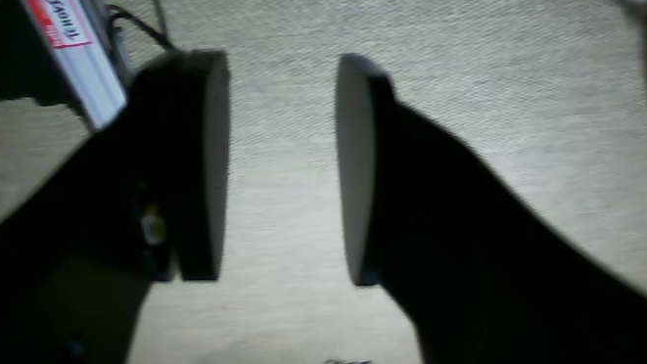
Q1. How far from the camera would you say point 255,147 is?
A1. around 32.4 inches

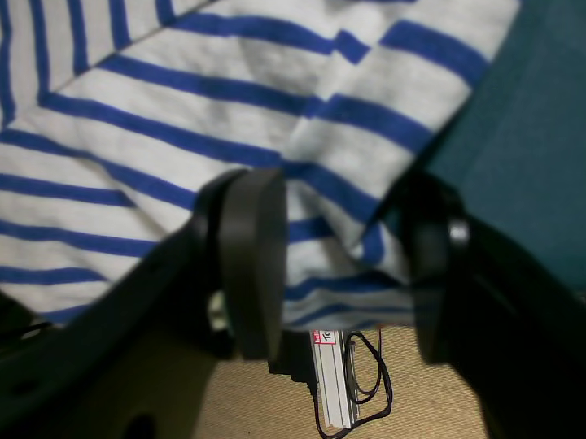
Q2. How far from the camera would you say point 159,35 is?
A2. around 5.4 inches

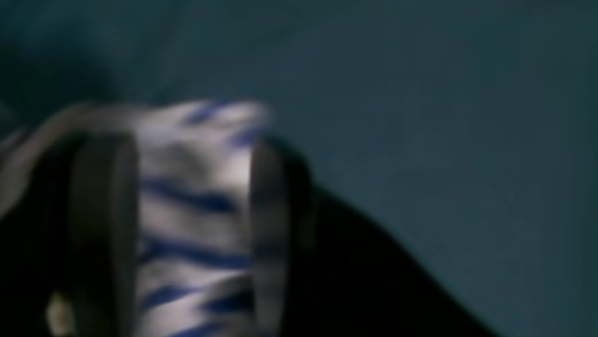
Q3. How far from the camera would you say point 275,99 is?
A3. around 10.6 inches

